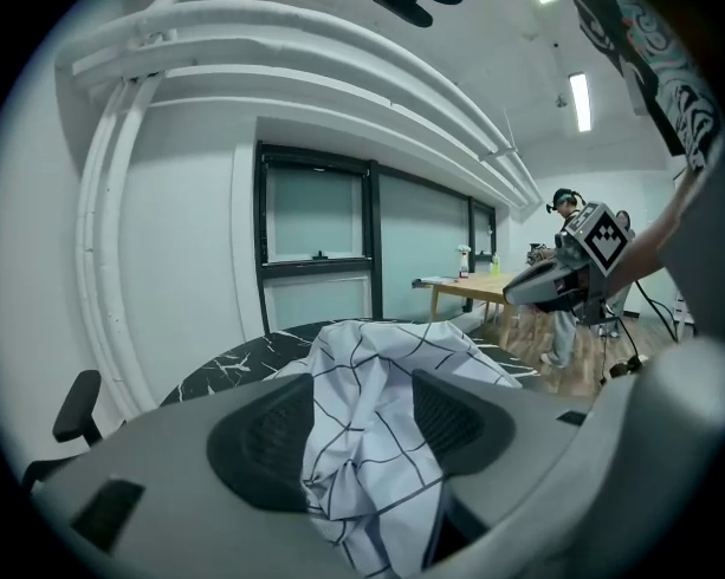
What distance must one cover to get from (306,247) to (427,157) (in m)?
1.276

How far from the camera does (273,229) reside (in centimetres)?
110.3

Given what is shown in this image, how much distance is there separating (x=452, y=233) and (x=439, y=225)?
0.941 feet

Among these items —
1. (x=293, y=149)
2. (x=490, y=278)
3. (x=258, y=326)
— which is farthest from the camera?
(x=490, y=278)

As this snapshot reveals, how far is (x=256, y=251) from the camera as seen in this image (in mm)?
997

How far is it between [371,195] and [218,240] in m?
1.124

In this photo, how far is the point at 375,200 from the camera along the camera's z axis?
4.411ft

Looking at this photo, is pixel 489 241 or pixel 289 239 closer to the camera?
pixel 289 239

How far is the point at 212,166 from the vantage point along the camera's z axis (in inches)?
23.58

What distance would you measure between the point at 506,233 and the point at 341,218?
9.532 feet

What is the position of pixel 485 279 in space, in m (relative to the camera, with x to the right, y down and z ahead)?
(1.041, -0.079, 1.340)

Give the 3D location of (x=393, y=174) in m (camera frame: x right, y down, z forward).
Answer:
(0.285, -1.058, 1.448)

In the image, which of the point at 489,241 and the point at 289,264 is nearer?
the point at 289,264

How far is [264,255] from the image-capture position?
1.052 meters

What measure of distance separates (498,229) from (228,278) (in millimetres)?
3685

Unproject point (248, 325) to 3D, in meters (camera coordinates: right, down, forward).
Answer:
(-0.584, 0.190, 0.822)

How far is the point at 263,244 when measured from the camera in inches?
40.74

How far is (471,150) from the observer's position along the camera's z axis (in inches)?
50.75

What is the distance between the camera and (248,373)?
0.343 meters

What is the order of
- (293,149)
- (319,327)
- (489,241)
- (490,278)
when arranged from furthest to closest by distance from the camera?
(489,241) > (490,278) > (293,149) > (319,327)

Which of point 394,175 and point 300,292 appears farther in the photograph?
point 394,175

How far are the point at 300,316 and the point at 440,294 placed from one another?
1.647 m

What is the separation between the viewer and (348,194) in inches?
51.82
